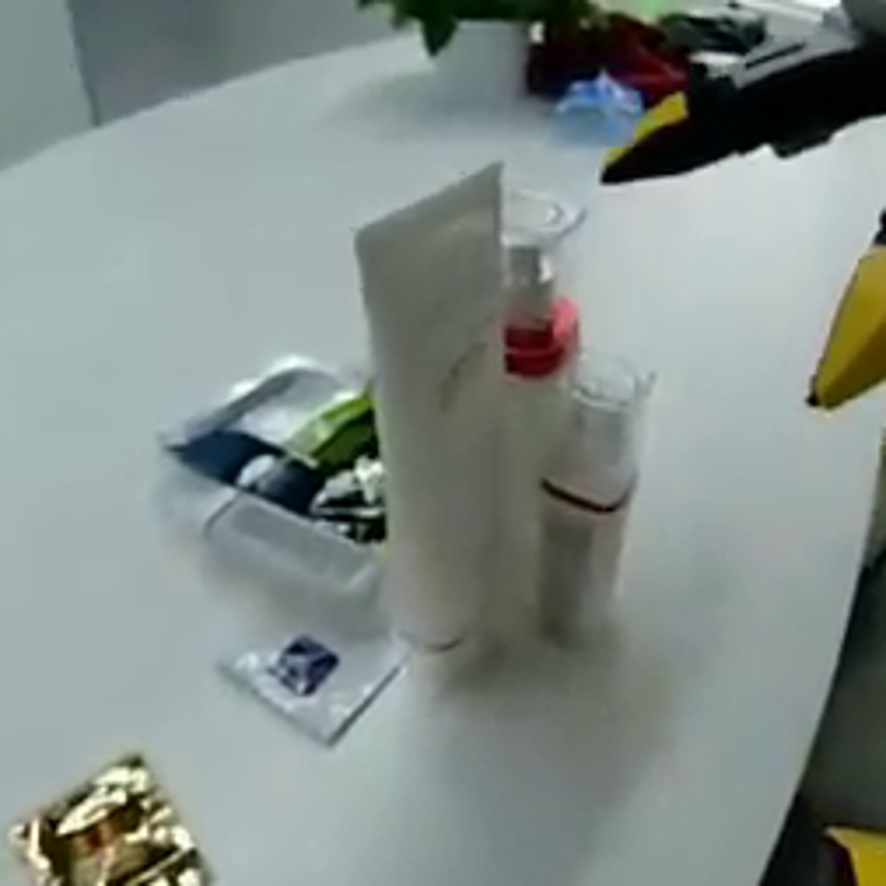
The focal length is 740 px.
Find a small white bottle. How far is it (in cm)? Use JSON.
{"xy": [590, 485], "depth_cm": 22.9}
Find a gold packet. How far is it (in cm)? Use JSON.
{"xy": [113, 859], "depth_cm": 24.0}
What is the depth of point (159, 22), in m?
2.491
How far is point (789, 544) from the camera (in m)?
0.318
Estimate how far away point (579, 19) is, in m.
0.828
